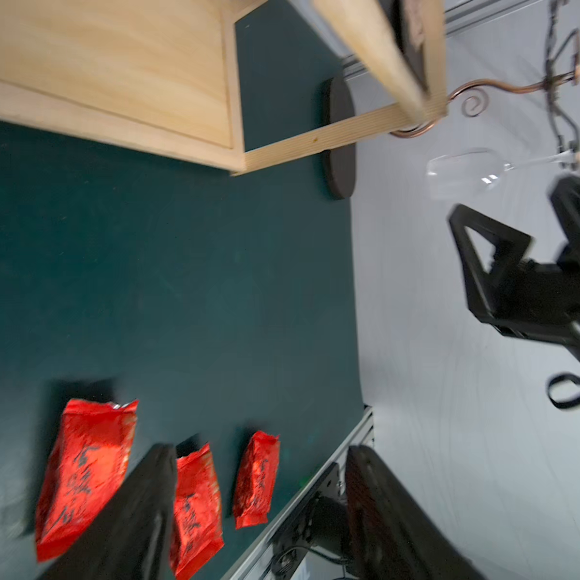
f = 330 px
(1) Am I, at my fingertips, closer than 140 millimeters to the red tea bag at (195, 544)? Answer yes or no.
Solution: no
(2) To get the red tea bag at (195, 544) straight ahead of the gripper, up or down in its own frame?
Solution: down
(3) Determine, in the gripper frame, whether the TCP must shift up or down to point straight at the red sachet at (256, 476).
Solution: down
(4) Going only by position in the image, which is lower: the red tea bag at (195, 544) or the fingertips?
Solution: the red tea bag at (195, 544)
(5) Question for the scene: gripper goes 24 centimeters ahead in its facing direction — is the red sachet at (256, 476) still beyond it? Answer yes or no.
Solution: no
